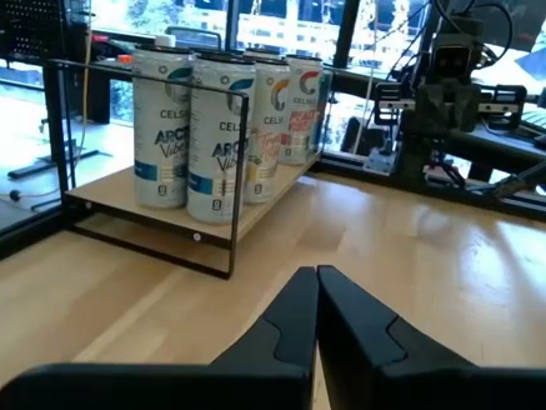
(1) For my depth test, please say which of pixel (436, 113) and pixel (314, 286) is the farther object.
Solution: Probably pixel (436, 113).
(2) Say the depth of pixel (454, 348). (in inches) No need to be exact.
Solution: Roughly 14 in from the viewpoint.
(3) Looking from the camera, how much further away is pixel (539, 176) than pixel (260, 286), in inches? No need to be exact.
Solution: Around 10 in deeper.
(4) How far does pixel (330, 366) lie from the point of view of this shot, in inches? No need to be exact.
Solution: Somewhere near 3 in.
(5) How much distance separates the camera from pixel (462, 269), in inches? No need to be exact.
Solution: Its depth is about 19 in.
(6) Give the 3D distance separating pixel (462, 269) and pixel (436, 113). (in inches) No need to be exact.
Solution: Roughly 8 in.
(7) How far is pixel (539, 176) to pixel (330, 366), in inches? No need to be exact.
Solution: It's about 27 in.
